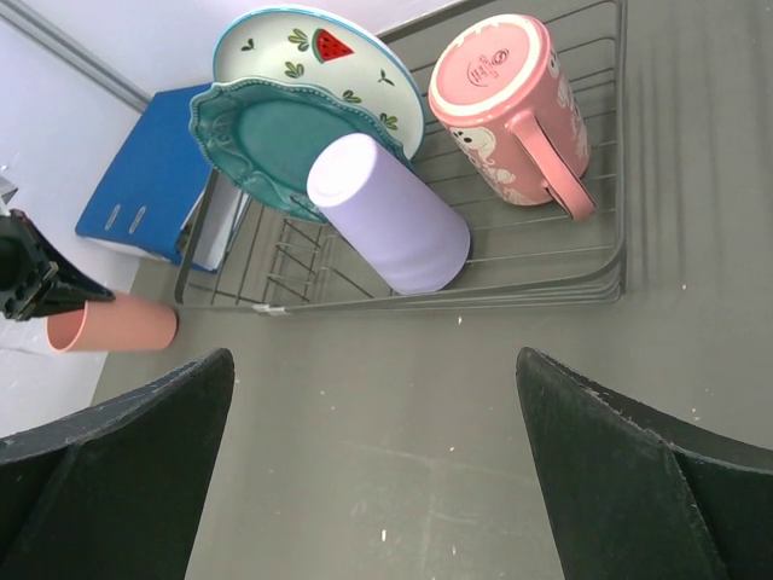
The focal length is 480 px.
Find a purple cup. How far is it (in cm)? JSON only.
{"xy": [382, 208], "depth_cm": 32.5}
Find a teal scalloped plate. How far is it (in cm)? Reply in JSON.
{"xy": [261, 129], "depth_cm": 41.3}
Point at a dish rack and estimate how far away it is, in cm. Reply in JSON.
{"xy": [533, 259], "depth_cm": 39.3}
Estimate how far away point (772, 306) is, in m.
0.294
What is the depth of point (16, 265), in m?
0.463
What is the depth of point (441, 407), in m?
0.392
